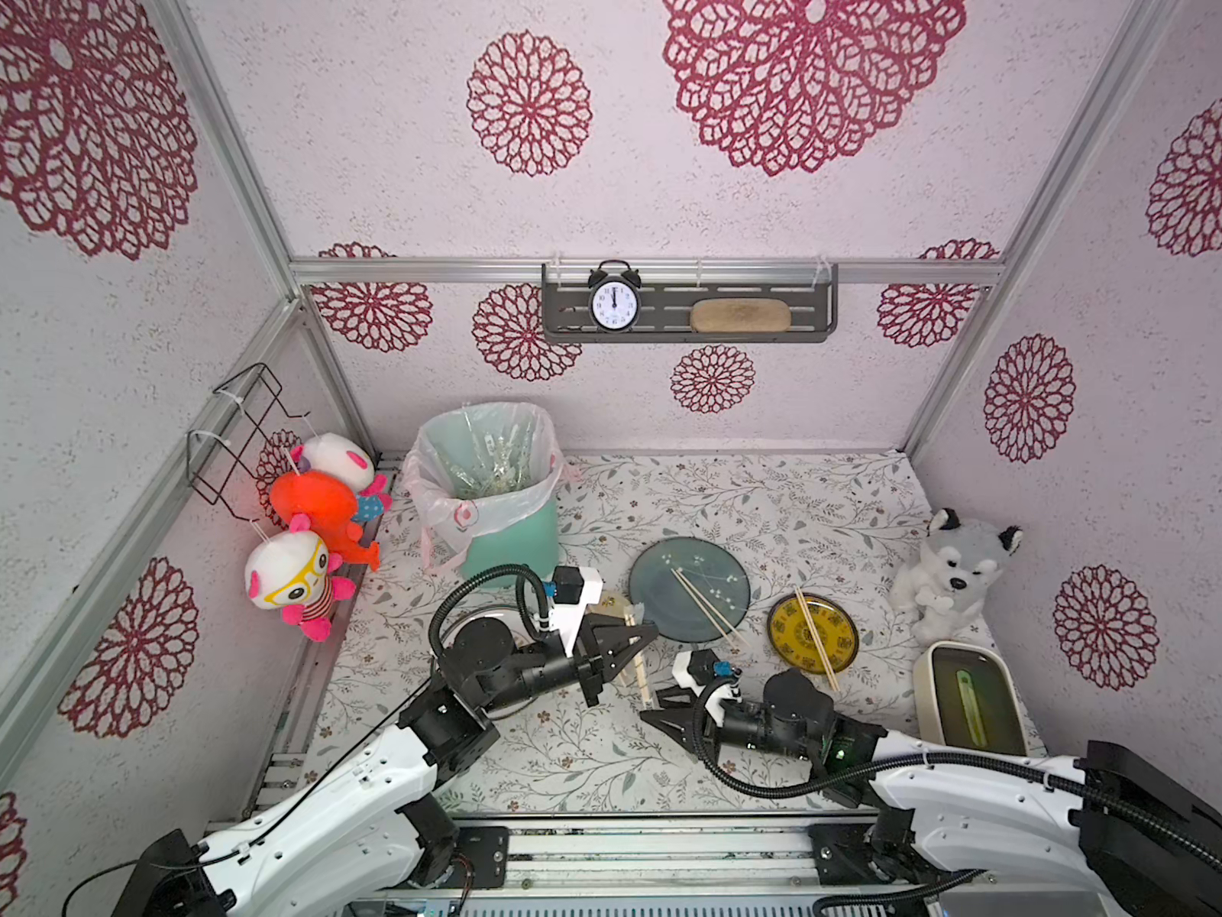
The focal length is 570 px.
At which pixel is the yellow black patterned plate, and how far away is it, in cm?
(790, 635), 96.3 cm
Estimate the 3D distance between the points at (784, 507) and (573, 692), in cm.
55.9
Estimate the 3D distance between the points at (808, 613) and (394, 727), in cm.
68.7
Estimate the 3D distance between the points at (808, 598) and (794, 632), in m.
0.07
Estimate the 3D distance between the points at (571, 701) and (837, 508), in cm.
65.0
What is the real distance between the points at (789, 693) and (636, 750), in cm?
33.3
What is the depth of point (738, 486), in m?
1.19
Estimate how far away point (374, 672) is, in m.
0.93
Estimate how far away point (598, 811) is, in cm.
79.5
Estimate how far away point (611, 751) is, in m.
0.85
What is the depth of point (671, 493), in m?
1.18
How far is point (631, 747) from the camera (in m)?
0.85
